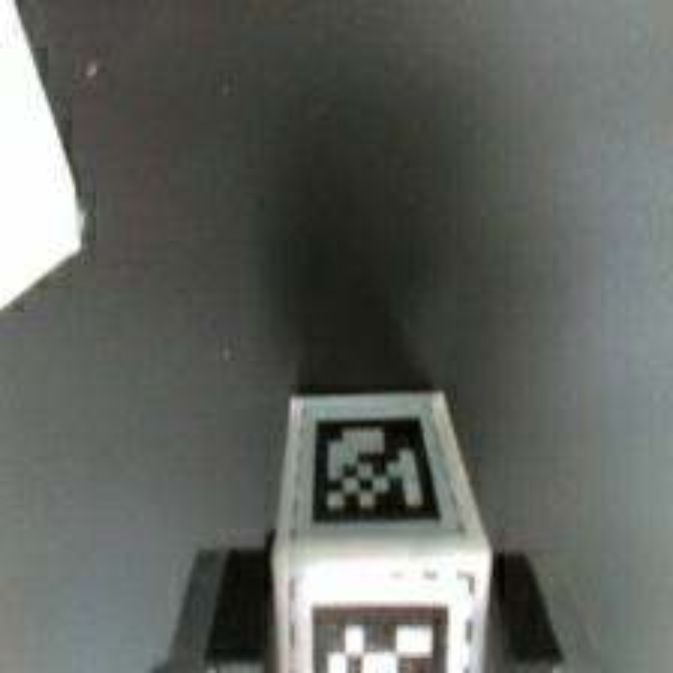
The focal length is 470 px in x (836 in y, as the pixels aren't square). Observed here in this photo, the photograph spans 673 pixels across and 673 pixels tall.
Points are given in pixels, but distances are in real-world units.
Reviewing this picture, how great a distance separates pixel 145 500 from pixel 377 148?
6.4 cm

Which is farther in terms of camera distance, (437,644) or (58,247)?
(58,247)

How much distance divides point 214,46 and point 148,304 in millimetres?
31

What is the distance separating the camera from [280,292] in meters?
0.093

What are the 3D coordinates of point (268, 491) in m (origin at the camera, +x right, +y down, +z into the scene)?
(-0.016, 0.019, 0.102)

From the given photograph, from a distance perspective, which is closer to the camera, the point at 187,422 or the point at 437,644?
the point at 437,644

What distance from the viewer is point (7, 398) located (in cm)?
9.7

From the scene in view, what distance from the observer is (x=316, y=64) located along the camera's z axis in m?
0.085

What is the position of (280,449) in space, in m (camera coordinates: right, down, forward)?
(-0.013, 0.014, 0.100)

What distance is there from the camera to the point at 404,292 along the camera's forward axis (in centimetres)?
9.4

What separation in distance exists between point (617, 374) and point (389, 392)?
4.7 cm

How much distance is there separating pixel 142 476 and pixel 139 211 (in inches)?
1.26

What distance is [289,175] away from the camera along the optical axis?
89 millimetres

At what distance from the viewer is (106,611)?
0.107 m

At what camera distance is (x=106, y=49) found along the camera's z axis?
84mm

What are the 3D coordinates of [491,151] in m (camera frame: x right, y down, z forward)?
(0.028, -0.019, 0.089)

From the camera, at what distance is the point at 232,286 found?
3.66 inches

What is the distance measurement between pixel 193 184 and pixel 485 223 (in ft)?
0.182

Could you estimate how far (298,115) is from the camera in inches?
3.43
